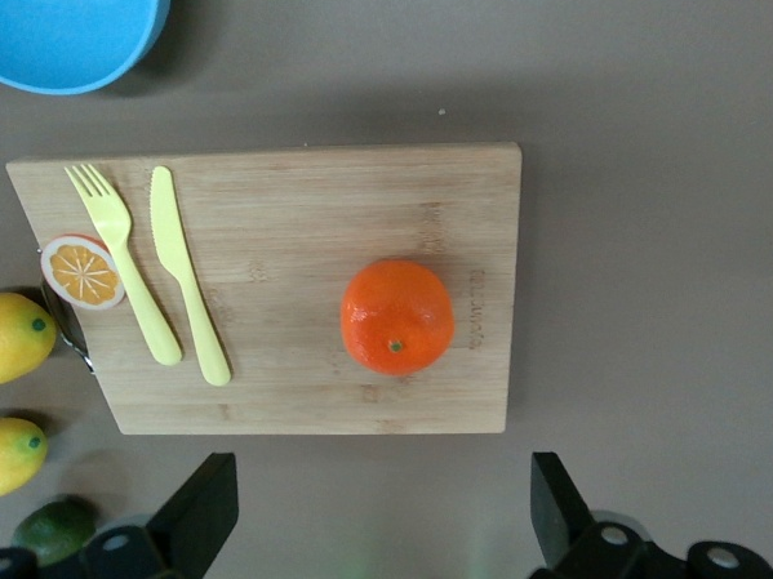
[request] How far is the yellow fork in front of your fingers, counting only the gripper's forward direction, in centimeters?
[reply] 18.1cm.
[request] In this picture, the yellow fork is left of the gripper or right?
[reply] Left.
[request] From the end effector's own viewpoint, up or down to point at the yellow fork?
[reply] Up.
